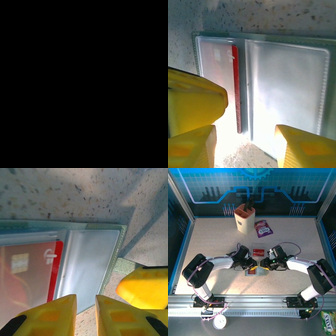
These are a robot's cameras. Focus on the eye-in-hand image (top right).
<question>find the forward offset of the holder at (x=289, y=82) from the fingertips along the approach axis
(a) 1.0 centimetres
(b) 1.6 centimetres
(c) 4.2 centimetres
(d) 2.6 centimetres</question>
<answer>d</answer>
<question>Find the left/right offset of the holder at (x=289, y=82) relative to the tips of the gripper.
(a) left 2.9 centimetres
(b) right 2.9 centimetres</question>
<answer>b</answer>
